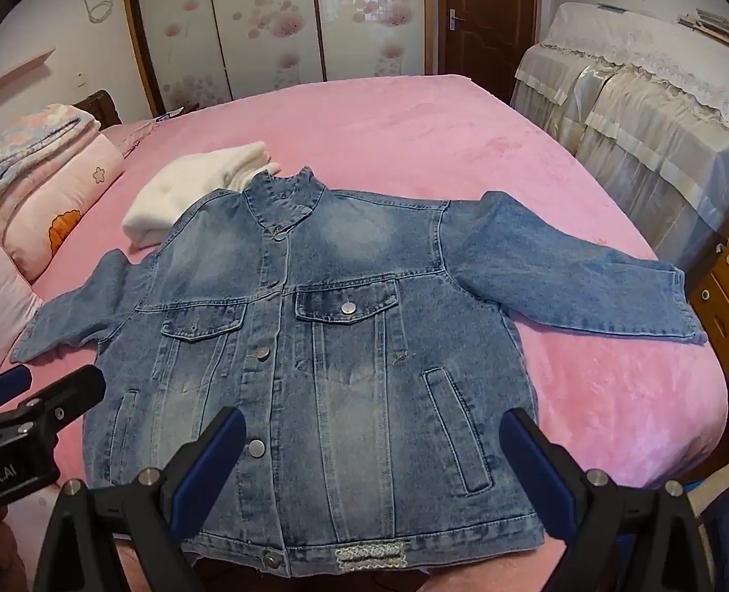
From the camera's viewpoint, is the spot at (x=323, y=255) closer in than the spot at (x=182, y=120)? yes
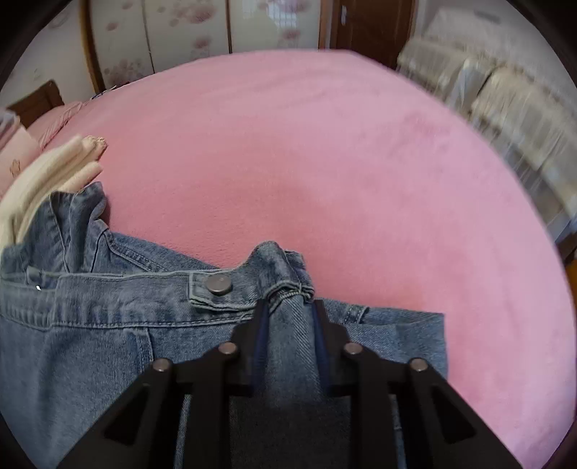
From the camera's viewpoint, is the spot at (x=399, y=167) closer in than the spot at (x=127, y=108)? yes
